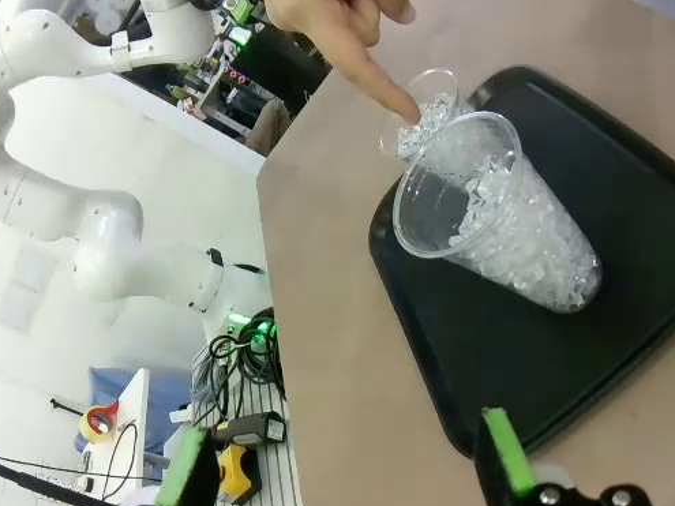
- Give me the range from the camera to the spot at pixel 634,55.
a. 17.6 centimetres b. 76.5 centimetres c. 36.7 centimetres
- c
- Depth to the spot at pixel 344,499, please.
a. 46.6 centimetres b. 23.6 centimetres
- a
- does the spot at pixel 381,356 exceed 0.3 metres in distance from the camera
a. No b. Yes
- b
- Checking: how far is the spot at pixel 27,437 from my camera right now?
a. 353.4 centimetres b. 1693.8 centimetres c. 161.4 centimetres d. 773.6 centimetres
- c
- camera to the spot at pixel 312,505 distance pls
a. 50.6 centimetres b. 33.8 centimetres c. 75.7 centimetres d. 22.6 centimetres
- a
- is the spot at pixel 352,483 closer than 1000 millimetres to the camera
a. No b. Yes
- b
